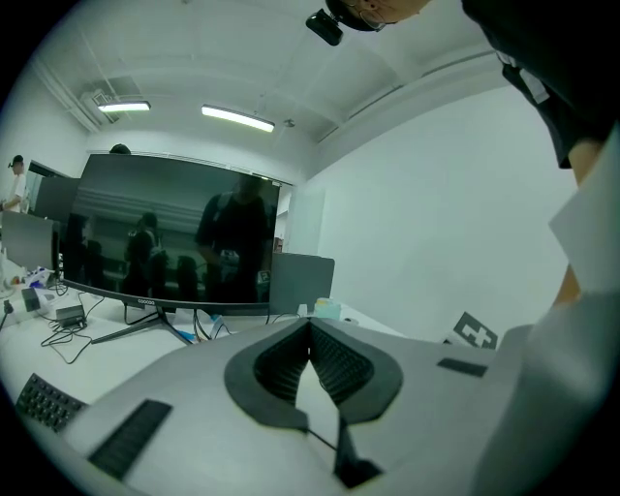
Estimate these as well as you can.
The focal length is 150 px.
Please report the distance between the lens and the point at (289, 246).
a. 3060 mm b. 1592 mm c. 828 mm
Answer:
a.
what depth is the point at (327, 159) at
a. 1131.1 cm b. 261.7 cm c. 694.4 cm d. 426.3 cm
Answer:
b.
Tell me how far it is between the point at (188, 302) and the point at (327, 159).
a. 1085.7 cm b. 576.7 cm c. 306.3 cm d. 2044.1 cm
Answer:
c.
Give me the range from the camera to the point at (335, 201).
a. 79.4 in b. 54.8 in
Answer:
a.
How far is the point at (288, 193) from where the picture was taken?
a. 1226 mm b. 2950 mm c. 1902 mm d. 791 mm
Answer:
b.
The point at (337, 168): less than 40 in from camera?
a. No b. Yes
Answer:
a.
